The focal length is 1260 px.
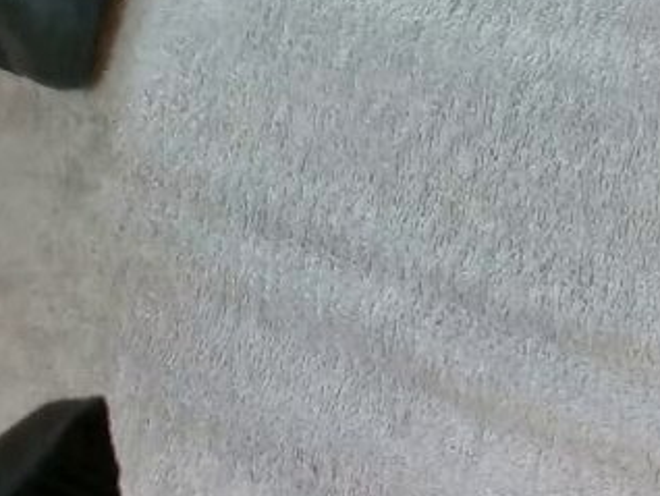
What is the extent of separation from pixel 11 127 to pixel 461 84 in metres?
0.20

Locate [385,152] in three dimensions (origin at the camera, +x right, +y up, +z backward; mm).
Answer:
(19, 34, -447)

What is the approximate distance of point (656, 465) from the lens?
1.244 ft

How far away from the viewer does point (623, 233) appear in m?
0.40

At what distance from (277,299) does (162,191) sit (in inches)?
2.74

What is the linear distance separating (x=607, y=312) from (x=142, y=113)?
20.9 cm

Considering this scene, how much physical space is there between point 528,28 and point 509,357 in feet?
0.37

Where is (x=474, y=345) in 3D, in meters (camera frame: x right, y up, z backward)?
(0.048, -0.032, -0.416)

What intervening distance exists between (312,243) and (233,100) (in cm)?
7.0

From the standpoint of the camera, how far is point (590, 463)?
0.39m

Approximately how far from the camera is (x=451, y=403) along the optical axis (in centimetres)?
41.7

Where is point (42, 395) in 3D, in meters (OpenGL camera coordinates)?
(-0.110, -0.056, -0.503)

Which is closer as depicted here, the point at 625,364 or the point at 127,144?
the point at 625,364

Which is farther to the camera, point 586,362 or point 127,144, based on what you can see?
point 127,144

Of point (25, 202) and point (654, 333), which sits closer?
point (654, 333)

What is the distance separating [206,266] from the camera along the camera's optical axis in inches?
18.72

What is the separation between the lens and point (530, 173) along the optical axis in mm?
415

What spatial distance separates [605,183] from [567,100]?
3.2 cm

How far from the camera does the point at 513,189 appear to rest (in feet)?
1.37

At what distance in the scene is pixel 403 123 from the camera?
44.5 cm

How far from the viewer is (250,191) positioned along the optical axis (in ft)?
1.55
